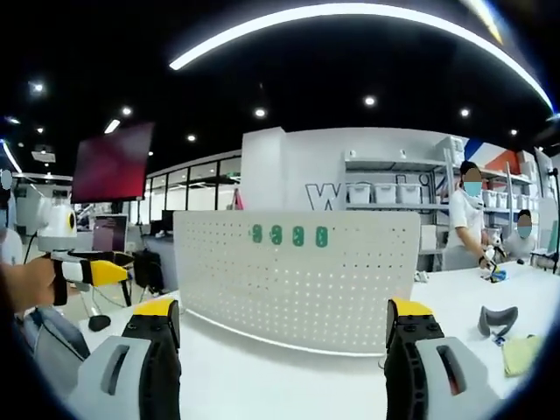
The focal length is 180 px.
### For this image, determine the depth of the surface at (237, 168). Measure in feet. A rough figure will do. Number only.
13

### Quick one: depth of the surface at (402, 276) (feet)? A rough figure will do. Number only.
1

### closer to camera: the surface at (205, 175) or the surface at (277, 168)?
surface at (277, 168)

### Do you think the surface at (344, 156) or the surface at (199, 181) is closer to the camera?
surface at (344, 156)

### So how far away from us is the surface at (360, 156) in this picture (feet)? A rough figure will do. Number only.
9

### Distance of the surface at (344, 156) relative to the surface at (277, 168) (feet)? A rough figure will do. Number only.
4

